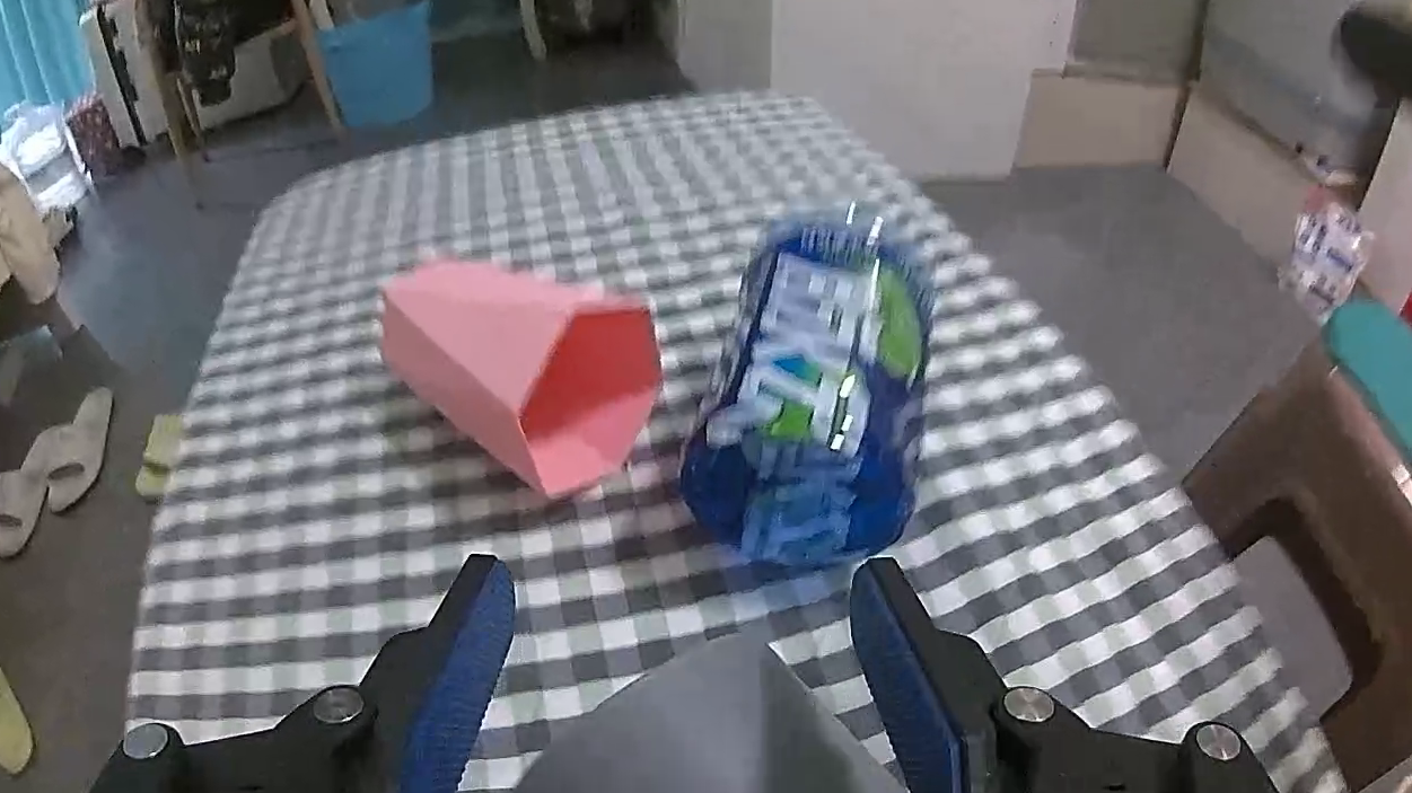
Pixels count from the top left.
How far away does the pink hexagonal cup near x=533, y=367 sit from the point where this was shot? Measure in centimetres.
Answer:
Somewhere near 19.8 centimetres.
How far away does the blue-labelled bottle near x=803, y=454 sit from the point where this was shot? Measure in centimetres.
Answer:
Somewhere near 17.1 centimetres.
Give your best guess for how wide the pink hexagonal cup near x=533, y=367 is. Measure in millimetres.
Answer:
Approximately 60 millimetres.
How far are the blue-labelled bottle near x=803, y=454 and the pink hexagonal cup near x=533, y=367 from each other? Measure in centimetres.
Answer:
About 8.1 centimetres.
